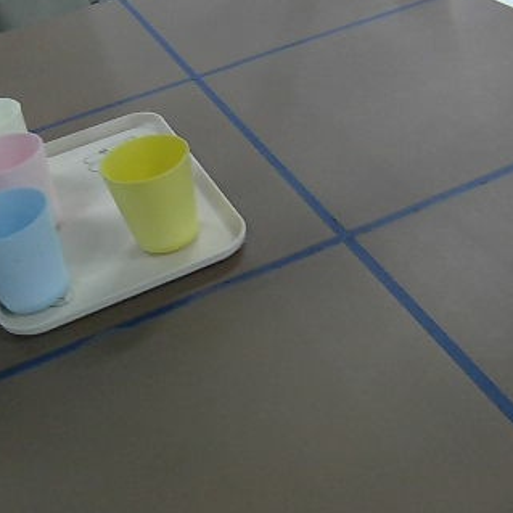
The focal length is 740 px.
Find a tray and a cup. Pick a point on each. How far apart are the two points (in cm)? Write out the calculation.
Tray: pixel (110, 269), depth ≈ 64.9 cm
Cup: pixel (148, 176), depth ≈ 65.5 cm
Difference across the image ≈ 8.8 cm
Depth difference = 65.5 − 64.9 = 0.6 cm
Distance = √(difference across the image² + depth difference²) = √(8.8² + 0.6²) = 8.8 cm
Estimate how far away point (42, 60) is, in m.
1.08
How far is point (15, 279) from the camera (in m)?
0.59
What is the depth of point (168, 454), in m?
0.48
